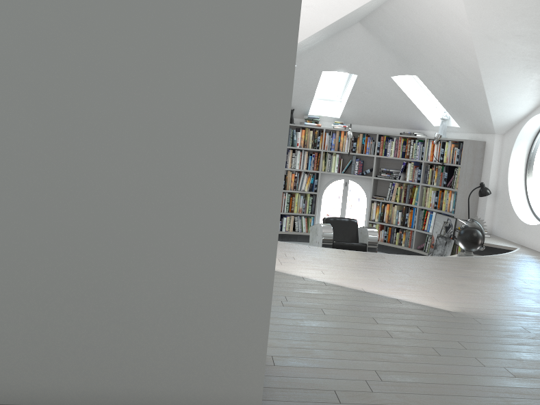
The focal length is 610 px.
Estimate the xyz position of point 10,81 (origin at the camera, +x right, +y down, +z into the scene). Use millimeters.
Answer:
(-942, -442, 2232)

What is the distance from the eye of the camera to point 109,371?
7.85ft

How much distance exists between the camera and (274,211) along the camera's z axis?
2.38 m

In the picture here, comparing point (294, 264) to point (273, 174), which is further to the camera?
point (294, 264)

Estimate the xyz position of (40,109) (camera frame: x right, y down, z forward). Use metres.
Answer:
(-0.84, -0.34, 2.25)

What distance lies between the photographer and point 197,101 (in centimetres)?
230

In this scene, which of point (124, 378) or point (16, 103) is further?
point (124, 378)

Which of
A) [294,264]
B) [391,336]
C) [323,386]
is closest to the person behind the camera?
[323,386]

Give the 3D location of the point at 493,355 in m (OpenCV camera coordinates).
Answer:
(1.28, 0.87, 3.44)

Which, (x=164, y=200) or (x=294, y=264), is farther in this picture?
(x=294, y=264)

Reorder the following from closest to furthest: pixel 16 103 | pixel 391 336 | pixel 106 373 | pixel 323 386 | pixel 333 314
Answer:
pixel 16 103
pixel 106 373
pixel 323 386
pixel 391 336
pixel 333 314

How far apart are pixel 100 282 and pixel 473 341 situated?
92.7 inches

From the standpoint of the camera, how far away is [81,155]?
229cm

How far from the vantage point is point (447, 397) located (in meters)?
2.79

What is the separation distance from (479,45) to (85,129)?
5.44 meters

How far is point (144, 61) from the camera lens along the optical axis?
89.2 inches

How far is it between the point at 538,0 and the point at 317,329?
4.17 metres

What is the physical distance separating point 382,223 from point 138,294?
8.45 m

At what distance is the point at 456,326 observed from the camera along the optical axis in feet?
13.0

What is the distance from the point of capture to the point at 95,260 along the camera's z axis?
7.67 feet

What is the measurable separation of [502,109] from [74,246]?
6.99m

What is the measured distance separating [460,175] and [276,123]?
23.9ft

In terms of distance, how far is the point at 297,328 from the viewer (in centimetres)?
361
